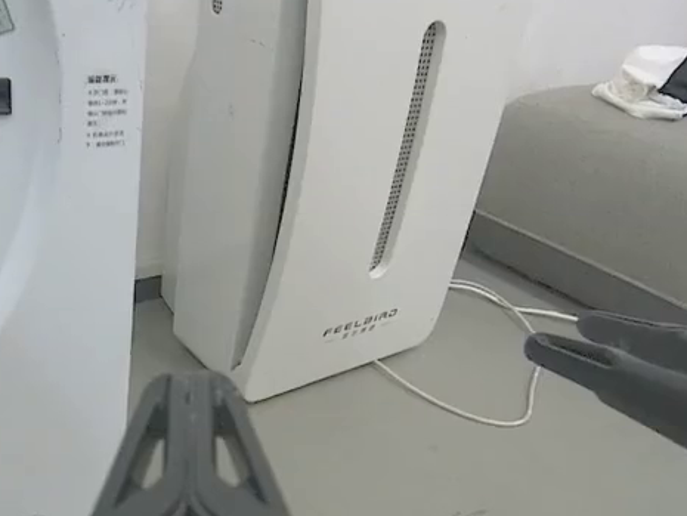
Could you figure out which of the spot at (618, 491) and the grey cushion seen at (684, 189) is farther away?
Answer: the grey cushion seen at (684, 189)
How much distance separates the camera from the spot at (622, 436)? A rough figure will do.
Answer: 110cm
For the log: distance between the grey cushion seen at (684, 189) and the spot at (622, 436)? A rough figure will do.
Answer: 37cm
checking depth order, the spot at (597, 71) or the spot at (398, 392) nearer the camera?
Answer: the spot at (398, 392)
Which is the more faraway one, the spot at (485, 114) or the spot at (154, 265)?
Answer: the spot at (154, 265)
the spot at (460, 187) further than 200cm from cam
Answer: no
